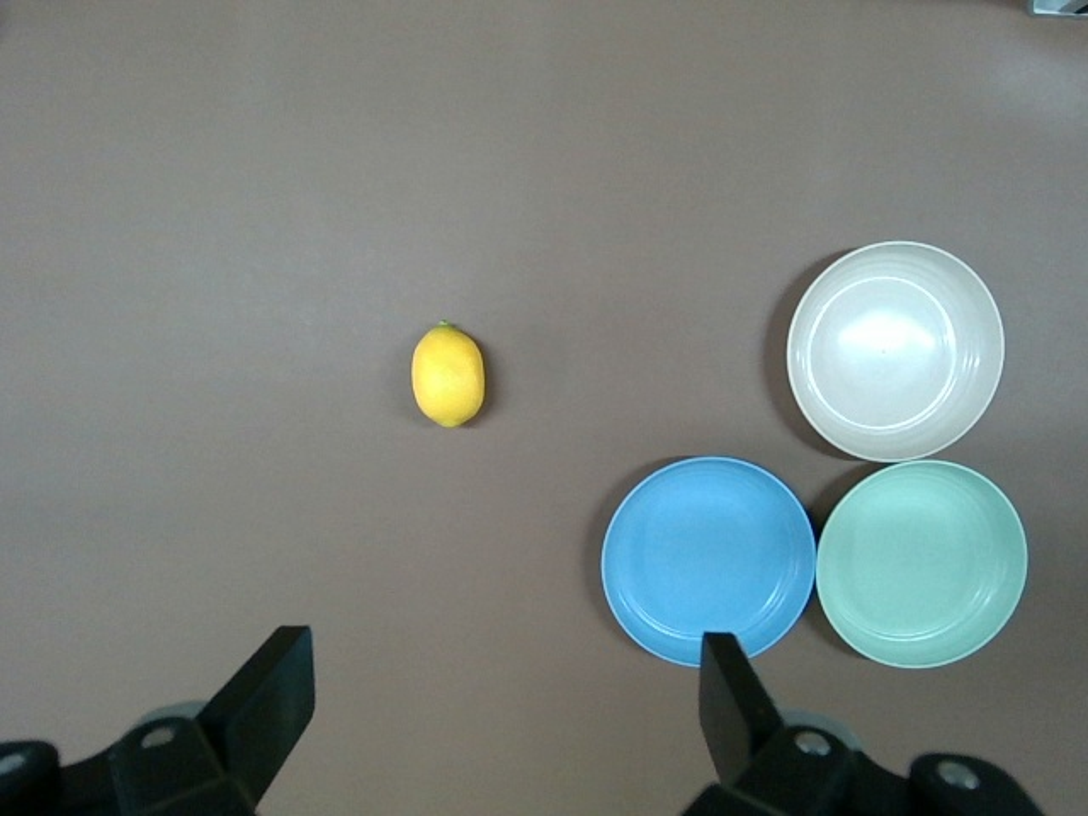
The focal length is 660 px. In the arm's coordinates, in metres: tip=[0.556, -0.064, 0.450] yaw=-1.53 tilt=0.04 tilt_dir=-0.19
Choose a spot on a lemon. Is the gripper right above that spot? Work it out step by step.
Lemon: at (451, 376)
Spot straight below the gripper: (535, 457)
Offset right in the picture: about -0.068 m
Offset up in the picture: about 0.077 m
Picture right, in the arm's axes = (cos(yaw), sin(yaw)) = (cos(-1.53), sin(-1.53)) = (0.041, -0.999)
Picture up, in the arm's axes = (-sin(yaw), cos(yaw)) = (0.999, 0.041)
Move = offset right * picture right + offset up * picture up = -0.068 * (0.041, -0.999) + 0.077 * (0.999, 0.041) = (0.074, 0.071) m
Target = tip + move = (0.556, -0.064) + (0.074, 0.071) = (0.630, 0.007) m
Length of the move = sqrt(0.074^2 + 0.071^2) = 0.103 m
Lined up (within 0.02 m)? 0.103 >= 0.02, so no
